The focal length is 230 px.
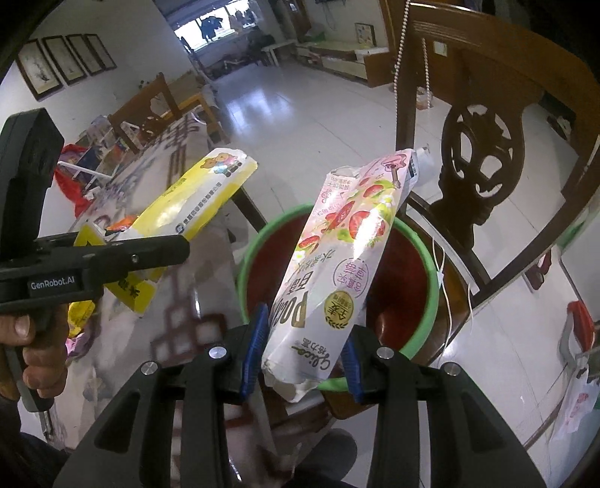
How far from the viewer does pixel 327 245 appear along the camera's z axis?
107mm

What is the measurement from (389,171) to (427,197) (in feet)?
3.722

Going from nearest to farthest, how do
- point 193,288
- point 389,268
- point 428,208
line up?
point 193,288 → point 389,268 → point 428,208

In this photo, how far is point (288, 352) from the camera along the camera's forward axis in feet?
0.256

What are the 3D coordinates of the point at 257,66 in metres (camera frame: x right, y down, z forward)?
(-0.952, -4.087, 3.768)

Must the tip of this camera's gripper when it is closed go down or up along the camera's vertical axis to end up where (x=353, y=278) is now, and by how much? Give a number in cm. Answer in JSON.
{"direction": "up", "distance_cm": 2.6}

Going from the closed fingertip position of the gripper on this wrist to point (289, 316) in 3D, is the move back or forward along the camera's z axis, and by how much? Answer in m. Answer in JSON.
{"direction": "back", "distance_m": 0.040}

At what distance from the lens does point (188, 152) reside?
0.404 m

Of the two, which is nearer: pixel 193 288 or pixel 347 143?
pixel 193 288

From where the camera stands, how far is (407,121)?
376mm

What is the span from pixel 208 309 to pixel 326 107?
2128mm

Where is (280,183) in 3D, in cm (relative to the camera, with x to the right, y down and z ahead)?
(-12.4, -43.6, 140.0)

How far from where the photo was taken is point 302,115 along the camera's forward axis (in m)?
1.820

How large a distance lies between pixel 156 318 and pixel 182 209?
0.159 metres

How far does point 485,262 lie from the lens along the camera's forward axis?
2.595ft

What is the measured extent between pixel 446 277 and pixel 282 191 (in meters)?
1.092

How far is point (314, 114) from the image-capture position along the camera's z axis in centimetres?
177.5

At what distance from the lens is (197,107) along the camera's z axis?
1.567 metres

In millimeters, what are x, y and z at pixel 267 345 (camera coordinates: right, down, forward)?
(-13, 37, 87)

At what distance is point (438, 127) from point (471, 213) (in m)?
1.460

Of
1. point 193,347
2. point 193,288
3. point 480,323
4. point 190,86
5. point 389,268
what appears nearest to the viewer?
point 193,347

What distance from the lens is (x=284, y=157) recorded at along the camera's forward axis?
5.050ft

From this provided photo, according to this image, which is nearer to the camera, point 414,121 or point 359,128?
point 414,121

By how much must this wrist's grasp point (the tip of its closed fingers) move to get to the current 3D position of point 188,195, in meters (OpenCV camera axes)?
(-0.077, -0.076, 0.011)

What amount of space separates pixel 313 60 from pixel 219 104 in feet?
4.954

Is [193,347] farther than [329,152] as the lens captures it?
No

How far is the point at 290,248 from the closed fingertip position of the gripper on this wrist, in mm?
230
